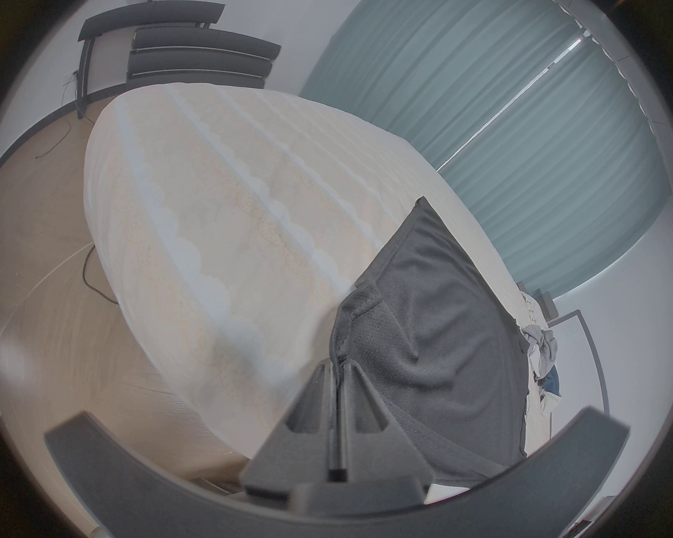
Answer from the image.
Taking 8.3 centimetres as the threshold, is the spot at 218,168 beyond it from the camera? Yes
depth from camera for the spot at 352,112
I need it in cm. 138.6 centimetres
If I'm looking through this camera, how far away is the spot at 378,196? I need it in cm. 25.0 centimetres
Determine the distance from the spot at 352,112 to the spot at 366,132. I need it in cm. 139.6 centimetres
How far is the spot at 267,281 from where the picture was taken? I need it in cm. 11.0 centimetres
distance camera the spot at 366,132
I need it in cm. 47.3 centimetres
